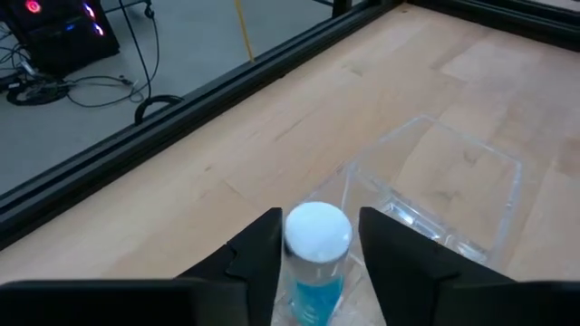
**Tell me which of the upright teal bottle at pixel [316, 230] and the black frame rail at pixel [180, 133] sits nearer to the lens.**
The upright teal bottle

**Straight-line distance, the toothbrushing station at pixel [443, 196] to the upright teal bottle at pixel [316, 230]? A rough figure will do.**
16 cm

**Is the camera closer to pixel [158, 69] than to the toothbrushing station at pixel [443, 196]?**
No

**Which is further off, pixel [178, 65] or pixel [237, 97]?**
Pixel [178, 65]

